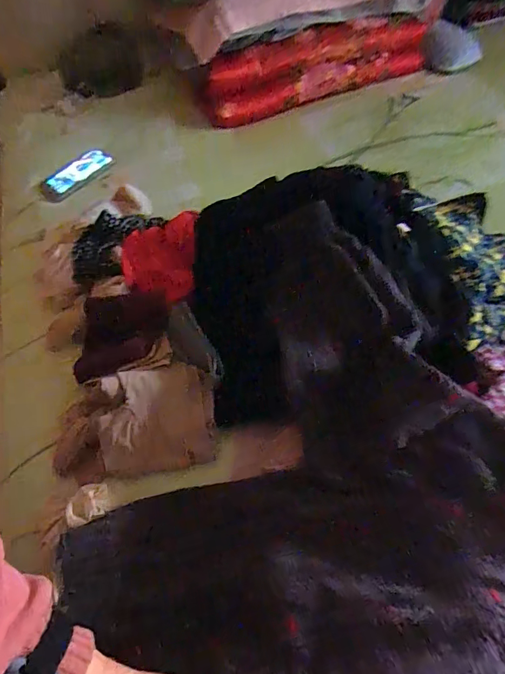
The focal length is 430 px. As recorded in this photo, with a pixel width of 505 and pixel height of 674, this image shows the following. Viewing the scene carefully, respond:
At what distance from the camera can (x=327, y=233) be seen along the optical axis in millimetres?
567

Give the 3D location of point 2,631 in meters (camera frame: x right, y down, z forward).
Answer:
(-0.159, 0.187, 0.273)

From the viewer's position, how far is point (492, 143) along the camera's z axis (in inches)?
35.86

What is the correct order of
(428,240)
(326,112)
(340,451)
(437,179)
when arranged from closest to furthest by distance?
(340,451) < (428,240) < (437,179) < (326,112)

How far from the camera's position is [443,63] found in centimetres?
108.2

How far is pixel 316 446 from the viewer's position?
0.518 m

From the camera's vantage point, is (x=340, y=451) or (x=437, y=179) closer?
(x=340, y=451)

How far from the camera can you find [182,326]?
61.4cm

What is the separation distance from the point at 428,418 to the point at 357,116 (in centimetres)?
102.6

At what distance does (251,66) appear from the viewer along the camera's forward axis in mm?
1008

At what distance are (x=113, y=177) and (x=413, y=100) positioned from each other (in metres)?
0.742

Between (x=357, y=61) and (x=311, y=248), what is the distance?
82.0cm

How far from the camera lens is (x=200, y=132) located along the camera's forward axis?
3.310 ft

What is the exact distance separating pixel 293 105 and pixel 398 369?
89.6cm

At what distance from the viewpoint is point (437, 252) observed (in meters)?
0.622

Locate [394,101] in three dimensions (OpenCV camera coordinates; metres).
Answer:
(0.350, -0.579, 1.055)

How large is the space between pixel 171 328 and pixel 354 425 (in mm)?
286

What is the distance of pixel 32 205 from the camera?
0.930 m

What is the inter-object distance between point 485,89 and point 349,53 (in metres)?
0.340

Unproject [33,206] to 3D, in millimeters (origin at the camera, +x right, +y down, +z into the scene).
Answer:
(-476, -283, 931)

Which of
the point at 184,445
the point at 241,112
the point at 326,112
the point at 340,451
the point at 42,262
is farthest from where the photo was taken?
the point at 326,112

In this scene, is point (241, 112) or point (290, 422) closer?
point (290, 422)

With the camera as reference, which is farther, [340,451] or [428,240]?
[428,240]
